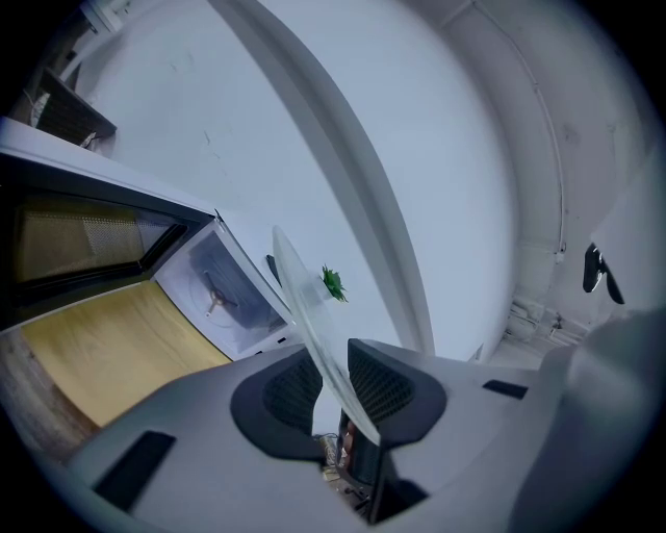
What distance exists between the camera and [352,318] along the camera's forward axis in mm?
795

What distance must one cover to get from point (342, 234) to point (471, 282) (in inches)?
32.42

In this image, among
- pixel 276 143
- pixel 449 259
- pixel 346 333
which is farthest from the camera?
pixel 346 333

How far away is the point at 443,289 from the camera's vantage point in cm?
69.9

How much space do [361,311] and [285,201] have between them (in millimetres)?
639

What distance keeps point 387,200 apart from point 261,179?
1.738 feet

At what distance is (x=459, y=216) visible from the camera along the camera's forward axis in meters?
0.613

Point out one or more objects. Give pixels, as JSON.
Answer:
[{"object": "plate", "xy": [310, 307]}]

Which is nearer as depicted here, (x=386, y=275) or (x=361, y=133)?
(x=361, y=133)

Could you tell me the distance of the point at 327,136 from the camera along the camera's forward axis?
21.75 inches

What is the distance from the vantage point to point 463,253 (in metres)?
0.677

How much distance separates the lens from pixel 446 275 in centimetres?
67.9

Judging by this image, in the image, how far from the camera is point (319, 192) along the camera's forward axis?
60.8 centimetres

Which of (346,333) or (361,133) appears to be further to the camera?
(346,333)

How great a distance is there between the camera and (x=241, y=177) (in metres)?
0.516

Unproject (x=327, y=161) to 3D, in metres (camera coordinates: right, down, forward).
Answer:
(-0.026, -0.434, 0.582)

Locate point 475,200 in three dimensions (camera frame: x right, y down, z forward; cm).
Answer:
(73.6, -34.4, 61.8)

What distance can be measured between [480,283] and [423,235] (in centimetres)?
65.5
